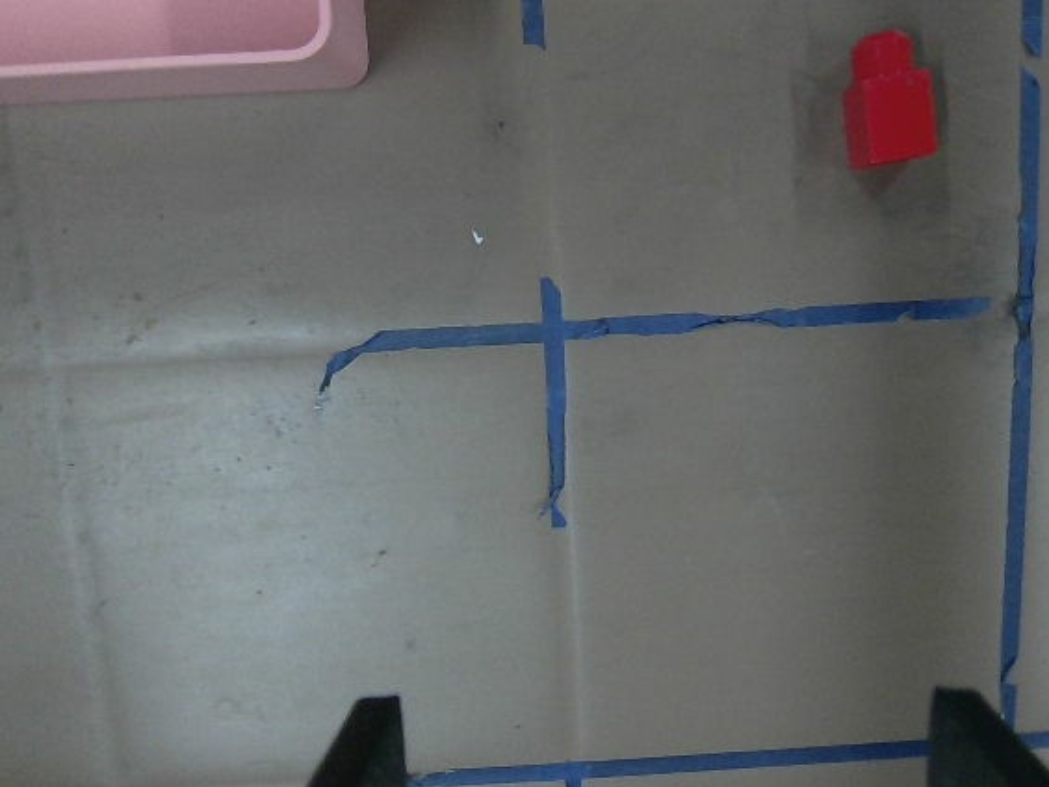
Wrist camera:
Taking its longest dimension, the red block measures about 5.9 cm.
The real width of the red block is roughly 3.8 cm.
